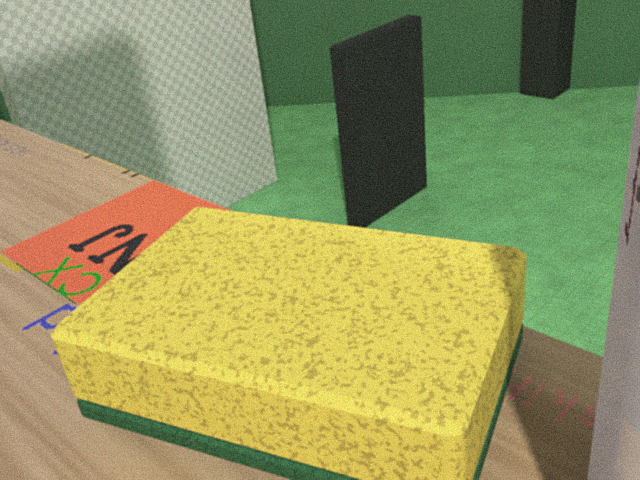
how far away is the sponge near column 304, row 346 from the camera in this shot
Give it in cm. The camera is separated from the sponge near column 304, row 346 by 15.1cm.
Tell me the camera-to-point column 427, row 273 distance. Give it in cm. Along the camera's viewing axis, point column 427, row 273 is 17.0cm out.
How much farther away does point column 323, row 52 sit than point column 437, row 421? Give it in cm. The depth gap between point column 437, row 421 and the farther point column 323, row 52 is 198.4cm.
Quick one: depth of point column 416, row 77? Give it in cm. The z-distance from the camera to point column 416, row 77 is 146.3cm.
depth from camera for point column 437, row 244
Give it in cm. The depth of point column 437, row 244 is 18.1cm.
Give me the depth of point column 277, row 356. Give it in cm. The estimated depth of point column 277, row 356 from the camera is 14.9cm.
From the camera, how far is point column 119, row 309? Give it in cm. The z-distance from the camera to point column 119, row 309 is 17.1cm.
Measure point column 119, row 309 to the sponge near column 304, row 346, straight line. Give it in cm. Measured point to point, point column 119, row 309 and the sponge near column 304, row 346 are 5.1cm apart.
